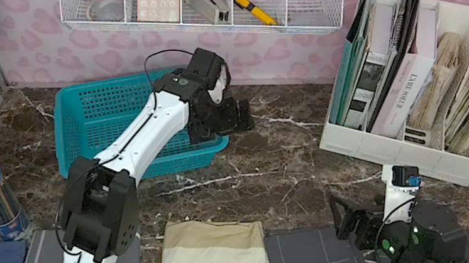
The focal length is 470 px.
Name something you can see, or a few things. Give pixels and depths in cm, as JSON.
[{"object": "green folder", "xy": [353, 54], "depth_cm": 89.4}, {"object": "yellow utility knife", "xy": [263, 17], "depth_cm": 98.9}, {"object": "white file organizer", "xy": [422, 83], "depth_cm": 94.9}, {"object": "grey stapler", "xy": [212, 10], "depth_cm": 91.0}, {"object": "metal tape roll", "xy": [110, 12], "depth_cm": 98.7}, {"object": "pink white book", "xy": [396, 110], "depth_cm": 101.0}]
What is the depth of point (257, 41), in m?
1.180
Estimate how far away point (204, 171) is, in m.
1.058
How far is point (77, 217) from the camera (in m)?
0.646
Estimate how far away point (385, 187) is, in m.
0.736
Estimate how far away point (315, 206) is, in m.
1.003
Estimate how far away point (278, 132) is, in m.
1.131
